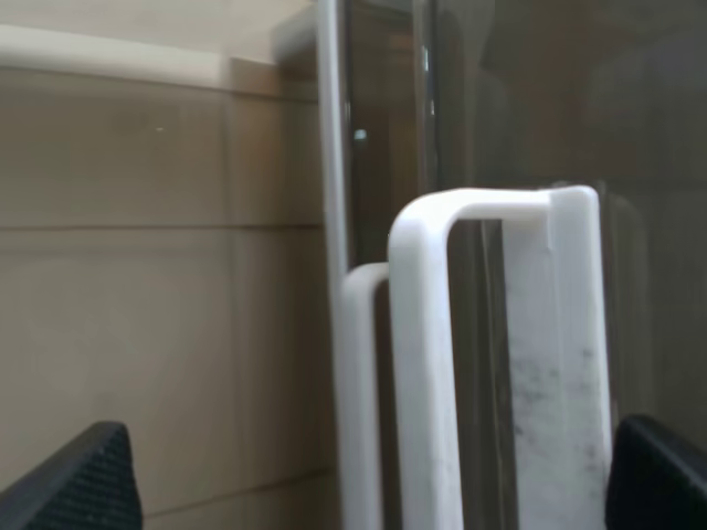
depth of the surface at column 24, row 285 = 28.5 centimetres.
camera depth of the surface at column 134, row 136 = 30.8 centimetres.
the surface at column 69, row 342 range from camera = 29.5 centimetres.
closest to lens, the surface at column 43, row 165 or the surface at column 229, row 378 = The surface at column 43, row 165.
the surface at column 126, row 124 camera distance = 30.6 centimetres.
